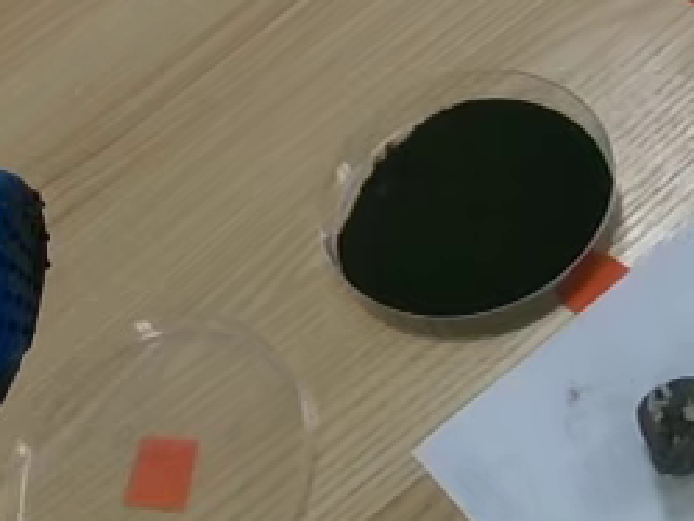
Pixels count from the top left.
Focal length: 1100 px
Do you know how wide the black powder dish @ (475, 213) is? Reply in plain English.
Approximately 0.085 m.

